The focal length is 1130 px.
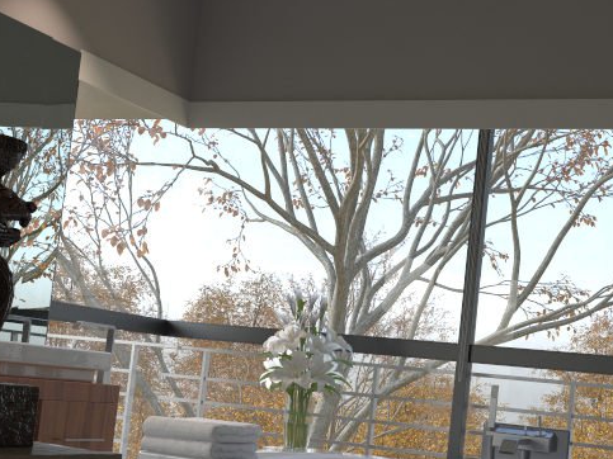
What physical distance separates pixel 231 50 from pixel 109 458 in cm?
533

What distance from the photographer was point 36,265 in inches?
218

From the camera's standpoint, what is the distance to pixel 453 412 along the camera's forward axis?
555cm

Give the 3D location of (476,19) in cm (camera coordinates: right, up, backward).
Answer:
(88, 109, -585)

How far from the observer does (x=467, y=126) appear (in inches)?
227

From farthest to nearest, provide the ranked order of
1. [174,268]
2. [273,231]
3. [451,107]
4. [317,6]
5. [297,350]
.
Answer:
[174,268]
[273,231]
[317,6]
[451,107]
[297,350]

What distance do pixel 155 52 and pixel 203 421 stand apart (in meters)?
2.85

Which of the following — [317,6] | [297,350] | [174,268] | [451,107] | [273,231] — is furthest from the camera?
[174,268]

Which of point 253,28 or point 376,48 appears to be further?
point 253,28

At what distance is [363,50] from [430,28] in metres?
0.40

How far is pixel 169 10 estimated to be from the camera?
253 inches

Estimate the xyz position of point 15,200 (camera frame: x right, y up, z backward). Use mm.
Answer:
(-340, 32, -1382)

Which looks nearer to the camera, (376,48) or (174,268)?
(376,48)

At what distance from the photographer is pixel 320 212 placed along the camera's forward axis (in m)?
8.40

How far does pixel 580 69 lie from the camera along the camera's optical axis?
5534 mm

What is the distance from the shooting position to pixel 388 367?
30.8 ft

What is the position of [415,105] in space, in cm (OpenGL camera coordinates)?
(57, 65, -592)

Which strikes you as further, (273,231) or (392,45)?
(273,231)

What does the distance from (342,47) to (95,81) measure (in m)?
1.31

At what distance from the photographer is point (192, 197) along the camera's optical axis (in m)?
9.31

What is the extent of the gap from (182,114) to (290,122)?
0.67 m

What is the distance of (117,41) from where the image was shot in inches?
238

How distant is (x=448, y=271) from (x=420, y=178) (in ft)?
2.56
